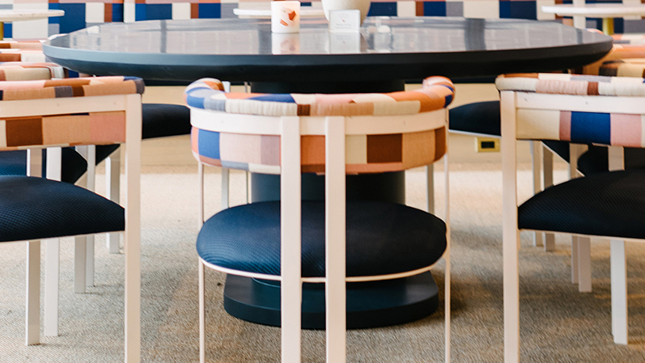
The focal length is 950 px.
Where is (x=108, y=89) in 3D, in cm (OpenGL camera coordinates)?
(-41, 18, -183)

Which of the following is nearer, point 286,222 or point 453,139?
point 286,222

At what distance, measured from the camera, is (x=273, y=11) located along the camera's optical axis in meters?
2.58

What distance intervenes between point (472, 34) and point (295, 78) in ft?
2.41

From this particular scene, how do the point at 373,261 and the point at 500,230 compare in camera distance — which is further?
the point at 500,230

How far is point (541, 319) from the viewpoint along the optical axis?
2388mm

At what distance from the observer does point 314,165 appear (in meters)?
1.57

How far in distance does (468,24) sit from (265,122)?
60.3 inches

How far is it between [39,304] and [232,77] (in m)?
0.77

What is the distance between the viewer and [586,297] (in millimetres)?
2578

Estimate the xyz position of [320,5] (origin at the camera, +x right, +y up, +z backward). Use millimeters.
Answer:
(-13, 929, -5000)

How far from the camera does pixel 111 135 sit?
186cm

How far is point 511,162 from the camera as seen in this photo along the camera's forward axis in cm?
188

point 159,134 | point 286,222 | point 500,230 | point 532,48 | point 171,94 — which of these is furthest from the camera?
point 171,94

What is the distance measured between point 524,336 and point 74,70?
4.03 feet

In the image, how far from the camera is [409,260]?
1680 millimetres

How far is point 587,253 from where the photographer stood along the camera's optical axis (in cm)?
262

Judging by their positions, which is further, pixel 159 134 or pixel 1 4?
pixel 1 4

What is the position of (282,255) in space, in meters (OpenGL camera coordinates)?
(-0.07, -0.13, -1.59)

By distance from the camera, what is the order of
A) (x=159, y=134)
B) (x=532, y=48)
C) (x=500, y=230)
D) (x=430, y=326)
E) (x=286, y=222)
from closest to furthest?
(x=286, y=222), (x=532, y=48), (x=430, y=326), (x=159, y=134), (x=500, y=230)

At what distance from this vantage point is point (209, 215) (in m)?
3.74

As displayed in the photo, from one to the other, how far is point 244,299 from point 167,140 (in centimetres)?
276

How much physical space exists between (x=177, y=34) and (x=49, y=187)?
0.69 meters
